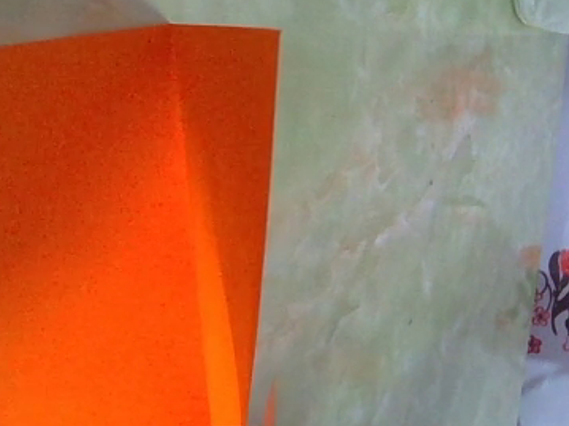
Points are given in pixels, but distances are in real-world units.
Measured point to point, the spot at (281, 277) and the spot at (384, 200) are 0.08 metres apart.
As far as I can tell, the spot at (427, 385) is 0.37 metres from the camera.
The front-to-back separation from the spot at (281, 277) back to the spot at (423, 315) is 0.13 metres.
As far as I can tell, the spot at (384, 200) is 0.28 metres from the camera.
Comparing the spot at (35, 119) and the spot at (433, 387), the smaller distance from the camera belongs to the spot at (35, 119).
